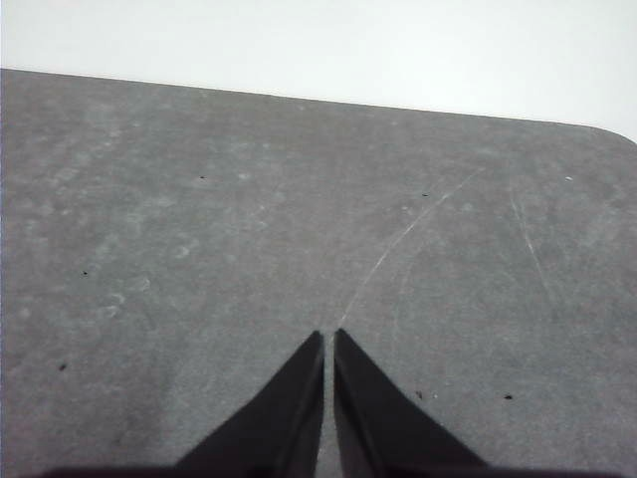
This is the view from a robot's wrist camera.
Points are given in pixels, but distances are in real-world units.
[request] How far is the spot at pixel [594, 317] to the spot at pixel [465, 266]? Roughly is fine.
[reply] A string stretched from the spot at pixel [594, 317] to the spot at pixel [465, 266] would measure 10 cm.
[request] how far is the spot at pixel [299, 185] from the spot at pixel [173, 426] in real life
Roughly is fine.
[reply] Going straight from the spot at pixel [173, 426] to the spot at pixel [299, 185] covers 28 cm.
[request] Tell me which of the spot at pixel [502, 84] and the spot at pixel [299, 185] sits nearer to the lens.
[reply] Weighing the spot at pixel [502, 84] against the spot at pixel [299, 185] for camera distance, the nearer is the spot at pixel [299, 185].
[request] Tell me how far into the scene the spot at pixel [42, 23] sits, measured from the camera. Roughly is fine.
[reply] The camera is separated from the spot at pixel [42, 23] by 62 cm.
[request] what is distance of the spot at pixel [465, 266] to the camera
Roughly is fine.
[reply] Seen from the camera, the spot at pixel [465, 266] lies at a depth of 37 cm.
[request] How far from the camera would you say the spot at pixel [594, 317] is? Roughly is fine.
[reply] From the lens, the spot at pixel [594, 317] is about 33 cm away.
